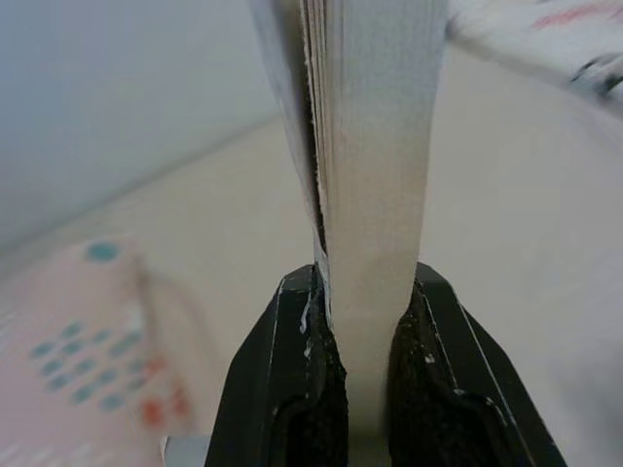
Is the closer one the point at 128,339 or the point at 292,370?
the point at 292,370

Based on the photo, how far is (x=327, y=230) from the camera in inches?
2.39

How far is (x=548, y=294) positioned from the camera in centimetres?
39.8

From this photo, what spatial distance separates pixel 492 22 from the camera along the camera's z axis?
30.39 inches

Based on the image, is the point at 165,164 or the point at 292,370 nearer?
the point at 292,370

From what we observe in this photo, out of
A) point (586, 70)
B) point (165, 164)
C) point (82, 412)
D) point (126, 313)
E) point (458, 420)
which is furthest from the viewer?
point (165, 164)

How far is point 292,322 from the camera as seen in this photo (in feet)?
0.225

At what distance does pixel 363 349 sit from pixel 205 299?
0.481 m

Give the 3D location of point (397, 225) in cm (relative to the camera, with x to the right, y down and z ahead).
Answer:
(1.3, -0.1, 6.1)

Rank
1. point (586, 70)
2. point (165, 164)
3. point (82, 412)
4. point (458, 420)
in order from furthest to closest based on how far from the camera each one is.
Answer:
point (165, 164), point (586, 70), point (82, 412), point (458, 420)

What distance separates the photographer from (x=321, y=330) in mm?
67

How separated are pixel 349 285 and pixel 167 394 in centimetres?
38.6

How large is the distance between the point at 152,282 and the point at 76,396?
0.844 feet

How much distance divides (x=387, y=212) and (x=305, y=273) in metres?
0.027

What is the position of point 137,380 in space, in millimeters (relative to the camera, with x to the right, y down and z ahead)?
(-162, 134, 362)

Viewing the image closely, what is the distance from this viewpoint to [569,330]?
37.0 centimetres

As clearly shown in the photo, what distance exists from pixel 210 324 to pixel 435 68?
480 mm

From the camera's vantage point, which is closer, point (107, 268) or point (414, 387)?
point (414, 387)

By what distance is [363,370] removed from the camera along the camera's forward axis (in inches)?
2.76

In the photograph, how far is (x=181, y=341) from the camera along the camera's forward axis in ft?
1.588

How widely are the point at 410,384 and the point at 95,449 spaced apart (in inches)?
12.64

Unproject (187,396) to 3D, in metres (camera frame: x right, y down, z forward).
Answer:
(-0.139, 0.178, 0.434)

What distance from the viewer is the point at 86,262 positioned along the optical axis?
0.456 metres
